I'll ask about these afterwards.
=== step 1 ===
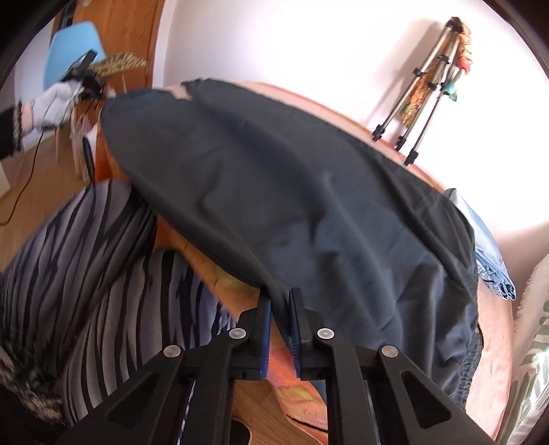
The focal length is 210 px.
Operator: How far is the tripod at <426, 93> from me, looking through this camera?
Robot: 35.5 centimetres.
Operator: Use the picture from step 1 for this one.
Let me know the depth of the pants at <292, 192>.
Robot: 21.3 centimetres.
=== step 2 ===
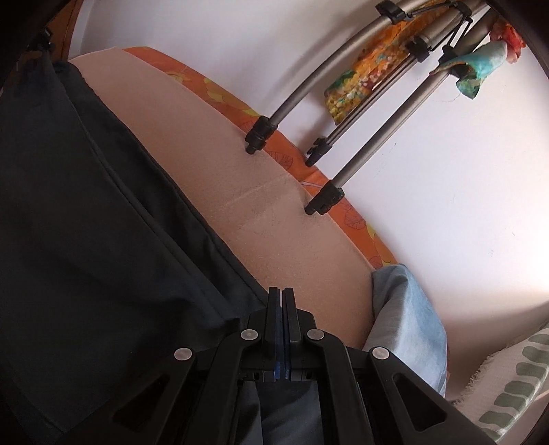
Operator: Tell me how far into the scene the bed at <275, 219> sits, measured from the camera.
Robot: 22.5 centimetres.
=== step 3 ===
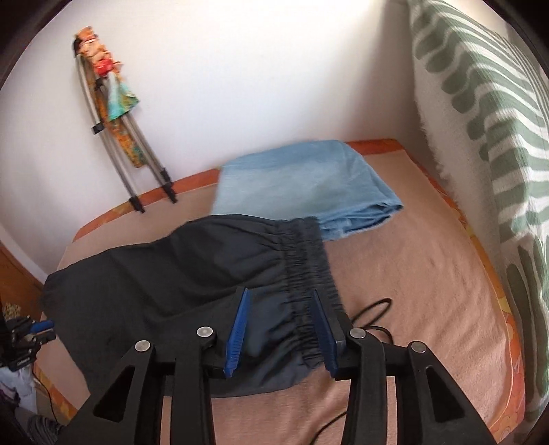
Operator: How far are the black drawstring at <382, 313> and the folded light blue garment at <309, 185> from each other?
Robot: 20.9 centimetres.
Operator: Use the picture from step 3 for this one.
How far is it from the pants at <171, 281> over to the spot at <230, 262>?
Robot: 10.1 centimetres.
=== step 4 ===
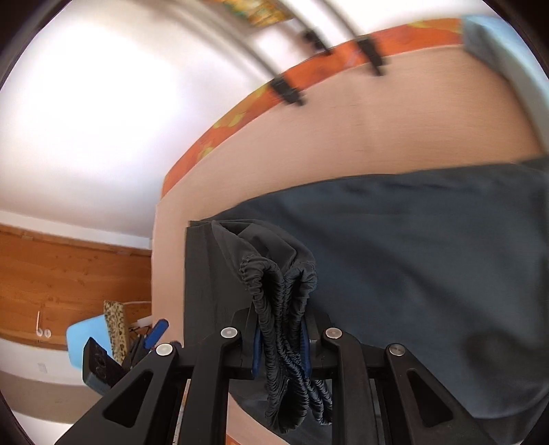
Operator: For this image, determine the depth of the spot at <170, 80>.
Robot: 25.7 centimetres.
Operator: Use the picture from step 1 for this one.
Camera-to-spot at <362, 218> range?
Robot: 20.4 centimetres.
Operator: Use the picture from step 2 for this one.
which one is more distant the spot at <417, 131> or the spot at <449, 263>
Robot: The spot at <449, 263>.
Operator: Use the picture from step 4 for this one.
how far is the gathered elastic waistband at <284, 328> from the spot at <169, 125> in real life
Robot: 46.9 centimetres.
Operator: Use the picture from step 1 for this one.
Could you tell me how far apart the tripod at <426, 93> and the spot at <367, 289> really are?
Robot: 56.6 centimetres.
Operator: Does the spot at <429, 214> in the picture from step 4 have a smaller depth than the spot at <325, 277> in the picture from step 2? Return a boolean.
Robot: True
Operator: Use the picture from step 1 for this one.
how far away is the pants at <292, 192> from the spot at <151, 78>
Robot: 181.4 centimetres.
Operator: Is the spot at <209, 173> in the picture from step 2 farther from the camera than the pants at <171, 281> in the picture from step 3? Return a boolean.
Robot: False
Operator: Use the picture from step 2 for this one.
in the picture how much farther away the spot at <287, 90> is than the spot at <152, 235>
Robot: 12.6 centimetres.
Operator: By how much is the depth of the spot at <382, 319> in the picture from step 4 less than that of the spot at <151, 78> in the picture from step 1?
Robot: 96.9 centimetres.
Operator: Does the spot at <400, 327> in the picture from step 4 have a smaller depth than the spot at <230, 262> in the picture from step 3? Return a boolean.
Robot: True
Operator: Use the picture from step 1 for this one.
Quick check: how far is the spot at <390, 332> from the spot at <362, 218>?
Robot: 11.5 centimetres.
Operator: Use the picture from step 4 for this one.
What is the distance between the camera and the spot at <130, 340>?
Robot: 59.2 centimetres.
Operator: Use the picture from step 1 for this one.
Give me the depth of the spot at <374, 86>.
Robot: 47.0 centimetres.
